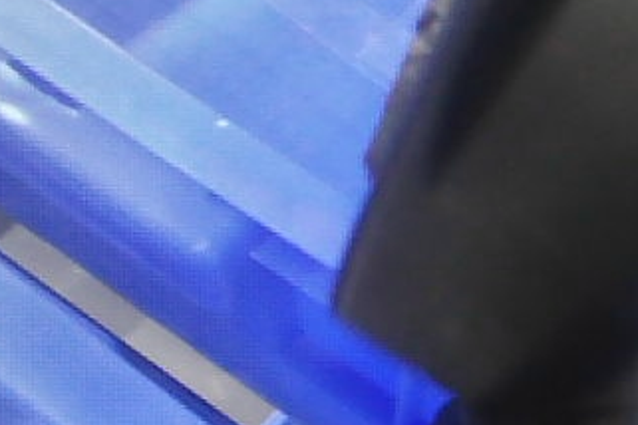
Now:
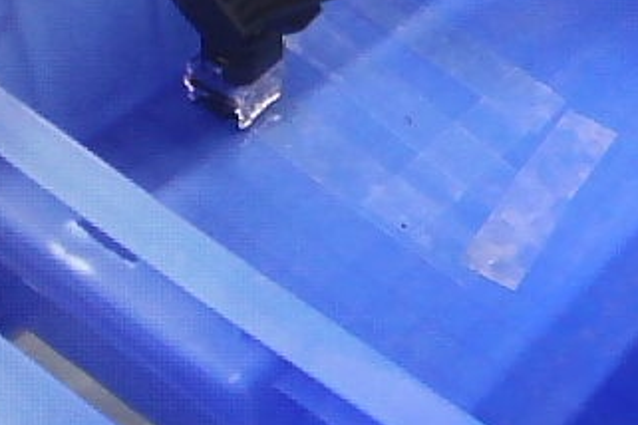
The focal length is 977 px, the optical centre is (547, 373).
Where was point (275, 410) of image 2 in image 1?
[257, 285]
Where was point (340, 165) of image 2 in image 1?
[332, 13]
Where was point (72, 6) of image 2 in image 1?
out of view
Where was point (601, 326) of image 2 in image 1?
hidden
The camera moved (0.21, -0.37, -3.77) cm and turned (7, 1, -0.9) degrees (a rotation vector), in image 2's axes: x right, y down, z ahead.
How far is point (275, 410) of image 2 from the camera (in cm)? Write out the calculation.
Same point in image 1: (257, 285)
Lens distortion: small
With the camera's turn undone = (257, 285) rotated by (-7, -1, 0.9) degrees = (240, 400)
Disparity in x = 240 - 275 = -35 px
Pixels from centre = 240 - 547 = -307 px
Depth = (focal length × move right - pixels from centre × move ahead) / disparity = (977 × 0.21 - (-307) × (-3.77)) / (-35) = (205.17 - 1157.39) / (-35) = -952.22 / (-35) = 27.2 cm
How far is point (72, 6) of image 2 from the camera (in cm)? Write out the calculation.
Same point in image 1: out of view, so can't triangulate
Estimated depth ≈ 39.9 cm
